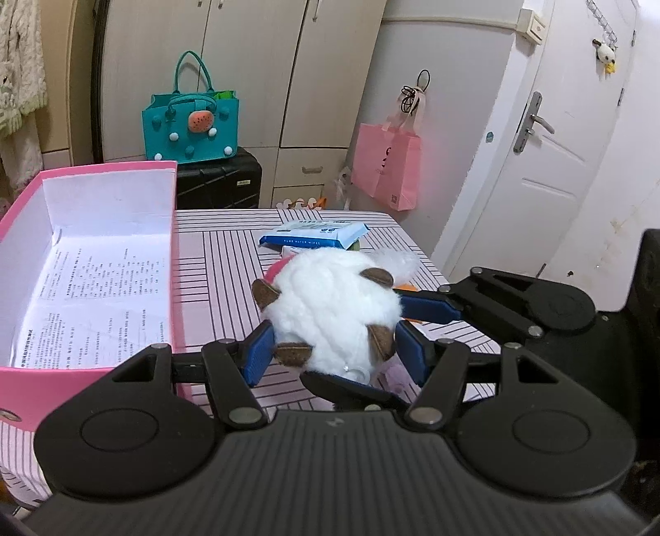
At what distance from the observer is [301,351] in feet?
0.458

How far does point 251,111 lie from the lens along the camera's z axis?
41.30 inches

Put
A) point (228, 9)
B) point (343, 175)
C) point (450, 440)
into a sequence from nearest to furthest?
point (450, 440) → point (228, 9) → point (343, 175)

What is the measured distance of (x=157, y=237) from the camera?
14.66 inches

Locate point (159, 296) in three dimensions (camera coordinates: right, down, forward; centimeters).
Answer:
(-19.3, 4.7, 30.1)

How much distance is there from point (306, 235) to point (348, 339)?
26.0 cm

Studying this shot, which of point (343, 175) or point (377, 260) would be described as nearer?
point (377, 260)

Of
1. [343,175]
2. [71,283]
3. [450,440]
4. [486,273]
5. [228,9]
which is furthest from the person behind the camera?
[343,175]

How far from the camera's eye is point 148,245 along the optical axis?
35.6 centimetres

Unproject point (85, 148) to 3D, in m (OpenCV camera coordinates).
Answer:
(-1.030, -0.441, 0.910)

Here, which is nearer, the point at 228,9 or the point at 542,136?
the point at 228,9

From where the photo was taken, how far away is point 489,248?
3.695 feet

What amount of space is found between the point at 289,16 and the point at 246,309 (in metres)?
1.070

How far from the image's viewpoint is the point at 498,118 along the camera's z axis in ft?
2.456

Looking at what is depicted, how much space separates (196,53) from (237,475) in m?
1.132

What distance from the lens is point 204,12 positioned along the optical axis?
714 millimetres

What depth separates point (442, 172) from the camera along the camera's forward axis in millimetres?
933

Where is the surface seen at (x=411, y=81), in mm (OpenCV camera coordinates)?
(293, -648, 1001)

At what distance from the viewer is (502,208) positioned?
3.268 feet

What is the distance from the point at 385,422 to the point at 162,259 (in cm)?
36.8

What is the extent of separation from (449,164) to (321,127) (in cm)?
60.2

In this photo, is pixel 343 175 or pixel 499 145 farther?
pixel 343 175

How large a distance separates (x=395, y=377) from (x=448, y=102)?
89.6 centimetres
